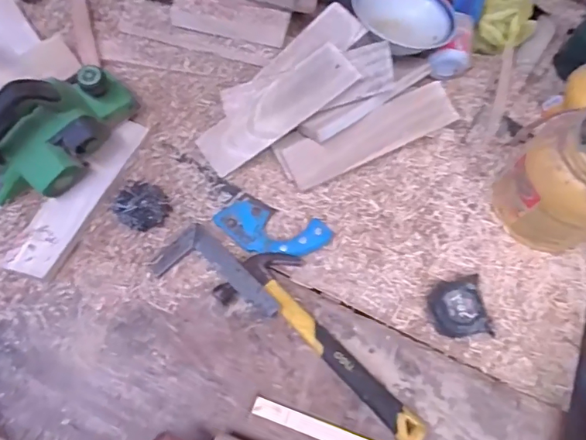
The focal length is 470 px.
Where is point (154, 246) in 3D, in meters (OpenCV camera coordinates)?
(-0.211, 0.041, 0.711)

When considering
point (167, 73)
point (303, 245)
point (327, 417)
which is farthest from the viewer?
point (167, 73)

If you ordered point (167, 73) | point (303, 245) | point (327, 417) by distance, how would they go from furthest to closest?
point (167, 73)
point (303, 245)
point (327, 417)

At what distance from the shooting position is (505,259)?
720 mm

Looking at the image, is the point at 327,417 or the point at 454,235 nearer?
the point at 327,417

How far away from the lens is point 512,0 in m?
0.784

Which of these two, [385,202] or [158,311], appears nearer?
[158,311]

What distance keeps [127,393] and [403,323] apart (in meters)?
0.401

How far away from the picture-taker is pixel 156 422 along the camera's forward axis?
0.615 meters

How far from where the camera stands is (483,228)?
735mm

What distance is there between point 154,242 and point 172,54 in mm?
323

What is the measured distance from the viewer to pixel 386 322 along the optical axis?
0.701 m

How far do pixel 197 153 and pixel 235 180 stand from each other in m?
0.082

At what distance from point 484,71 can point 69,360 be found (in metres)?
0.806

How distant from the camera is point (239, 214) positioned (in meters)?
0.741

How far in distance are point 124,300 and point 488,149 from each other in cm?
61.8

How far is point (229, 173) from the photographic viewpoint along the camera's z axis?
752 millimetres

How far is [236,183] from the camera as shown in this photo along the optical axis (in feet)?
2.492

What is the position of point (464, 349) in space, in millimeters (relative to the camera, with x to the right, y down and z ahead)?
(253, 192, 692)

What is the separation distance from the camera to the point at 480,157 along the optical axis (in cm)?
76.7

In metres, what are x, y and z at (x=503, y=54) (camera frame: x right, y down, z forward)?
(0.365, -0.286, 0.809)

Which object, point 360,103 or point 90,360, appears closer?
point 90,360

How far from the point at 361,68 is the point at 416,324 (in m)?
0.395
